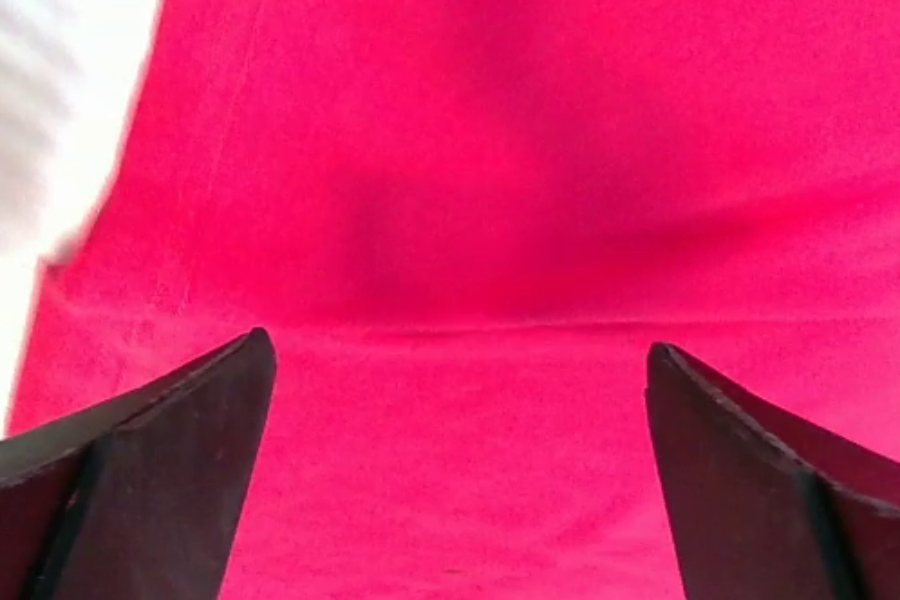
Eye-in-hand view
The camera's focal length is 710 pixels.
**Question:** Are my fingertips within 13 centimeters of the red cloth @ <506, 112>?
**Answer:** yes

